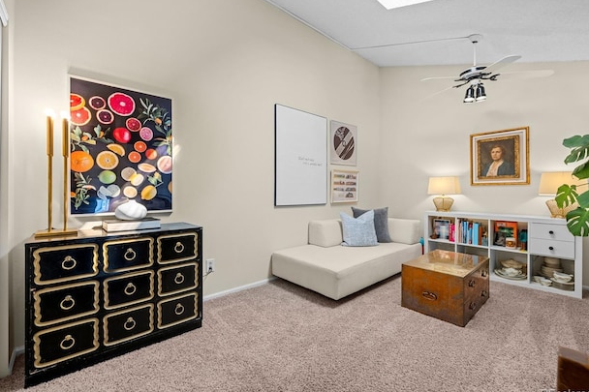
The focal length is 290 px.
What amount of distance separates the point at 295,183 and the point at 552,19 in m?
2.93

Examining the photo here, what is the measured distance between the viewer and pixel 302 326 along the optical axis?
225 centimetres

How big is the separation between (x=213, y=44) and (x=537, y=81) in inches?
148

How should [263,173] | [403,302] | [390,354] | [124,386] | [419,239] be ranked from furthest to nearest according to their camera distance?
[419,239] → [263,173] → [403,302] → [390,354] → [124,386]

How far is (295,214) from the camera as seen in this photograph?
3532mm

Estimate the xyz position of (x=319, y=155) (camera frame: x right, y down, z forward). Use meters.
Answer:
(0.32, -0.53, 3.79)

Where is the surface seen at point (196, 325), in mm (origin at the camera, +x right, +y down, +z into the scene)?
(-749, 989, 2200)

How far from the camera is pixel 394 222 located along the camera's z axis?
12.7ft

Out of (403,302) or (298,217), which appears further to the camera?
(298,217)

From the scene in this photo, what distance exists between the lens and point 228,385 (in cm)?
159

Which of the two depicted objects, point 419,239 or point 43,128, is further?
point 419,239

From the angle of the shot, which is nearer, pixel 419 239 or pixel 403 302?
pixel 403 302

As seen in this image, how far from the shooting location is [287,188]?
3408mm

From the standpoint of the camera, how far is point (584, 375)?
0.62 meters

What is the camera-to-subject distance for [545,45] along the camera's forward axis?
3.11 metres

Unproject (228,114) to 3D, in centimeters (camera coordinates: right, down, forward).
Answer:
(-66, -81, 288)

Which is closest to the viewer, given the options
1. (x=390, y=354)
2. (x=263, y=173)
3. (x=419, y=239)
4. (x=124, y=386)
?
(x=124, y=386)

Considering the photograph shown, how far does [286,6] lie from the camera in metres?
3.24

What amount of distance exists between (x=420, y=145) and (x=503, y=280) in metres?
2.12

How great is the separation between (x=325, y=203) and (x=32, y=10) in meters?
3.24

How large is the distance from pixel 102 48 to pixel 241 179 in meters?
1.54

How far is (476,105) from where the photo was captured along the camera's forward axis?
396cm

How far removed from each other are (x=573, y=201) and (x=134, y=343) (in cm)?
377
